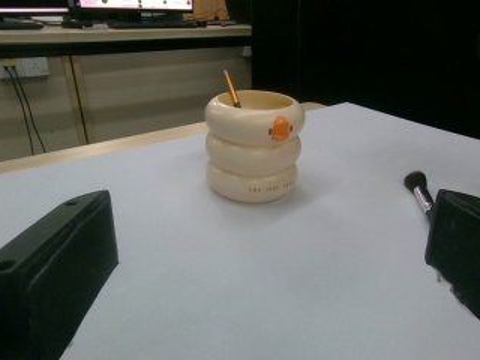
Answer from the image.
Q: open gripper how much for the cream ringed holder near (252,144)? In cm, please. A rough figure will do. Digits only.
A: 10
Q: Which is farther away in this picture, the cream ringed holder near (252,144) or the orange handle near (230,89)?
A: orange handle
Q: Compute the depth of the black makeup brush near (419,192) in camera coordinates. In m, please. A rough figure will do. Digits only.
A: 0.36
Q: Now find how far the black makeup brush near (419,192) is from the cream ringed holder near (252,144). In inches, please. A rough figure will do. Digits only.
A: 8
